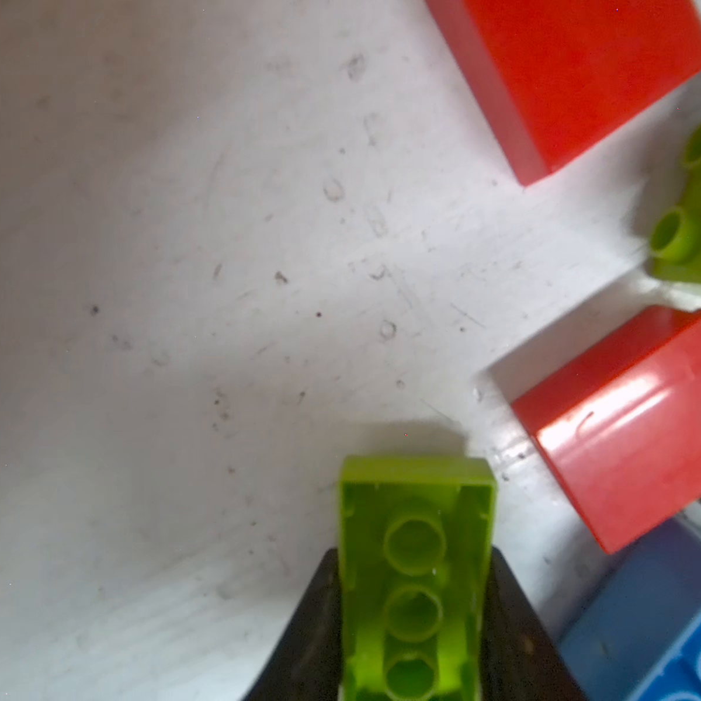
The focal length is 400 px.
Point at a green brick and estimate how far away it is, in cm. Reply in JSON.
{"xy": [414, 505], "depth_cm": 8.2}
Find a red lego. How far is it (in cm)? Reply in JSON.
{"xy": [640, 422], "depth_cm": 7.6}
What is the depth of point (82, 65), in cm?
7.4
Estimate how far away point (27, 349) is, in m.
0.08
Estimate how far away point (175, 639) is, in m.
0.10
